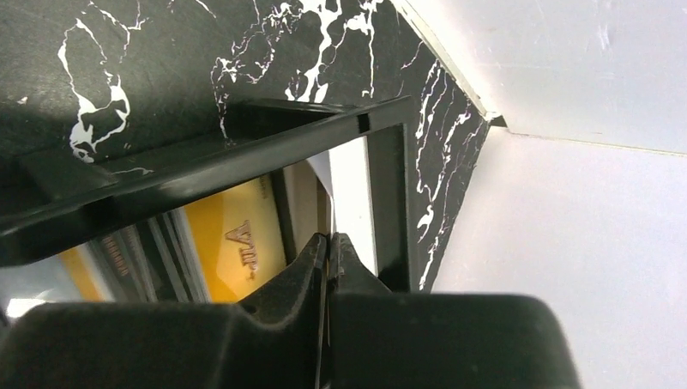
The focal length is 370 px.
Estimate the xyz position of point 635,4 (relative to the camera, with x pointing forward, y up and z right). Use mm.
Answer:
(221, 115, 176)

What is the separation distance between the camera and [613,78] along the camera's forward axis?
28.7 cm

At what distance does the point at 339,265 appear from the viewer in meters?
0.104

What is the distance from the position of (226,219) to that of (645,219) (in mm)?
369

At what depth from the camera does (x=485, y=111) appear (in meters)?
0.388

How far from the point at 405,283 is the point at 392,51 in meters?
0.163

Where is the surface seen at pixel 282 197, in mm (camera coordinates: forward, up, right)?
(187, -2, -30)

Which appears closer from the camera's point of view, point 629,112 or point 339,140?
point 339,140

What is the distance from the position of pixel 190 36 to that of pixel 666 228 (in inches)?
15.82

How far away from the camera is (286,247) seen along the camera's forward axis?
0.202 meters

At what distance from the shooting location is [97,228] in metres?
0.078

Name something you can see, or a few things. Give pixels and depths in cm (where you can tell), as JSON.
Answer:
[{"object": "pale credit card", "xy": [351, 188]}, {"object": "tray", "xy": [388, 192], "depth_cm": 17.1}, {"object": "orange credit card", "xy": [237, 235], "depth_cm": 18.2}]

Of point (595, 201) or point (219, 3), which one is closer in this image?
point (219, 3)

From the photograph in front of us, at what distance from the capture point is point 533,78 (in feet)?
1.077

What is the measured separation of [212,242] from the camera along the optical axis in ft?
0.570

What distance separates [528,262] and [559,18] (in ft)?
0.773

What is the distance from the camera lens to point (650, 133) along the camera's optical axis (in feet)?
1.076
